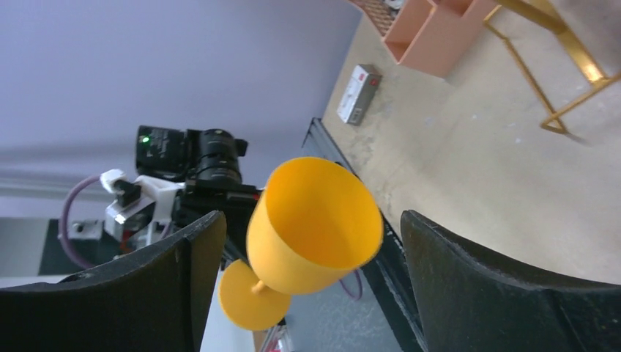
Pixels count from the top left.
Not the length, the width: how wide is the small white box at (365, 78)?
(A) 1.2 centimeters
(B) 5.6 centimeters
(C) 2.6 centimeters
B
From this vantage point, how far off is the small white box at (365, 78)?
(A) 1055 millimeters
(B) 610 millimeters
B
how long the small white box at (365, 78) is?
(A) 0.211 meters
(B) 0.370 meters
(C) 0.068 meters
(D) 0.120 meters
D
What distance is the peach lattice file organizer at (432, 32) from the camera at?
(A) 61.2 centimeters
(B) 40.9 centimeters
B
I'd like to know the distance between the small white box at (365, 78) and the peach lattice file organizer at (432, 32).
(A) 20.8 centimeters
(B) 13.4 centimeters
A
